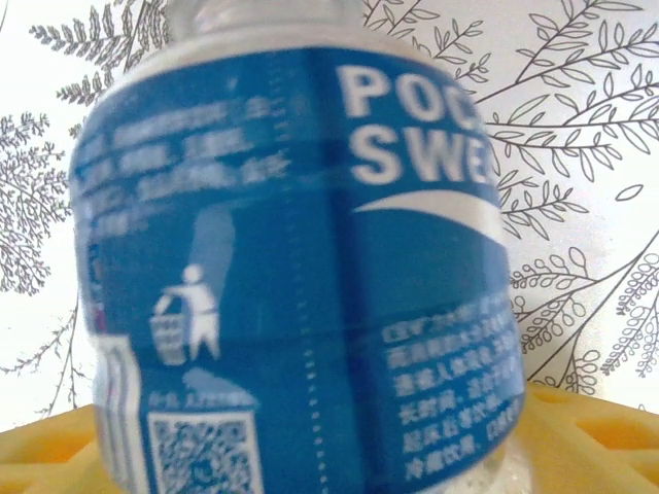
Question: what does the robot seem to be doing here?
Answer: grasping a bottle

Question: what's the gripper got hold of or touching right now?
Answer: looks like a plastic drink bottle

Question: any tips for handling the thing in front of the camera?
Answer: grip it firmly around the sides but don't squeeze hard enough to crush the plastic.

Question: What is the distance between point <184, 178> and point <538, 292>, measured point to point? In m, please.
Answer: 0.078 meters

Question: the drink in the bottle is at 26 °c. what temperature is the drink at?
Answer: 26 °c

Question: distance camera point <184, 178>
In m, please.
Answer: 0.060 meters

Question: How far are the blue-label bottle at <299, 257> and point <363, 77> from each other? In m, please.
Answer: 0.031 meters

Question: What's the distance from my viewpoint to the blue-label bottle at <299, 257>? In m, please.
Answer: 0.057 meters

